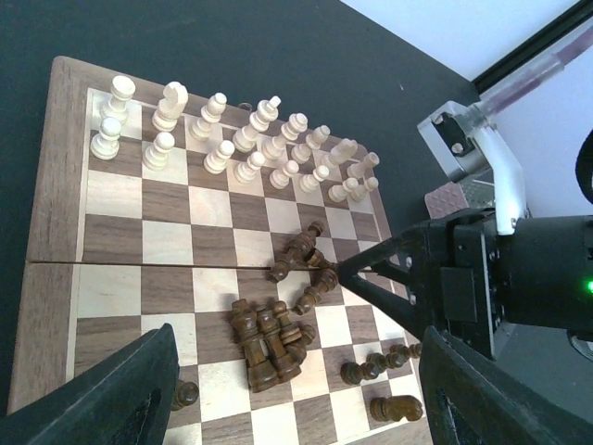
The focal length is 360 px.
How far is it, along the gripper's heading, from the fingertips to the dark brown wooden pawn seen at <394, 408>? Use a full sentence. Projected onto the approach axis, the distance from the fingertips to the dark brown wooden pawn seen at <394, 408> comes to 0.098 m.
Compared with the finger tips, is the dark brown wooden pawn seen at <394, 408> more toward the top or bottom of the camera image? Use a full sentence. The dark brown wooden pawn seen at <394, 408> is nearer the bottom of the camera image than the finger tips.
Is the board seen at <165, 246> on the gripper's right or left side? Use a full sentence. To grasp the board seen at <165, 246>, the jaws have to slide left.
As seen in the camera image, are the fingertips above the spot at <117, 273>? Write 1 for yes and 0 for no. 0.
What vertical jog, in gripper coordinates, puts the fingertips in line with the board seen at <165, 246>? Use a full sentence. For the arm to point straight at the board seen at <165, 246>, its up/down shift in the gripper's own frame is 0.037 m down.
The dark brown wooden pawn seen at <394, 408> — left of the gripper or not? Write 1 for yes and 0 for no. 0
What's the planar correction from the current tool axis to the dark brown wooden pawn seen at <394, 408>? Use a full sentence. The alignment correction needed for the dark brown wooden pawn seen at <394, 408> in the end effector's frame is 0.064 m to the right and 0.150 m down.
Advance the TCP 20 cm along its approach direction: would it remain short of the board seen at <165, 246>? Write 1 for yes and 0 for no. 0
